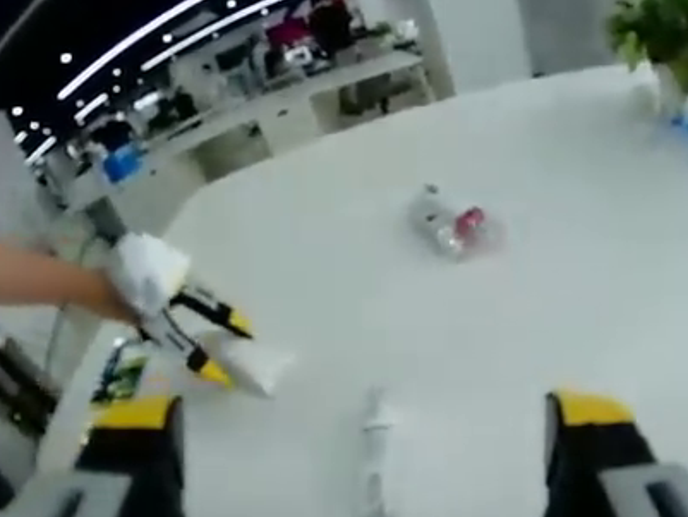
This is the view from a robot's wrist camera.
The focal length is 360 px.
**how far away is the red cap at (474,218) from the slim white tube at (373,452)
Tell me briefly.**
Roughly 12.0 in.

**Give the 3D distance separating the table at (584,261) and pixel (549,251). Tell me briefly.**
Roughly 1.8 in in a straight line.

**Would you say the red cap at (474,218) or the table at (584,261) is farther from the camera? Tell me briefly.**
Looks like the red cap.

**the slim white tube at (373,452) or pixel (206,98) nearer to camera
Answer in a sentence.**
The slim white tube at (373,452) is closest.

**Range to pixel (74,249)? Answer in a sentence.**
It's 118.3 in away.

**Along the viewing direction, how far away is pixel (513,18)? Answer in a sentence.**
It's roughly 79.6 in from the lens.

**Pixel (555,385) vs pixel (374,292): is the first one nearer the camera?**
Yes

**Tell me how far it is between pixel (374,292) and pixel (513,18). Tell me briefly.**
About 106.8 in, straight-line.

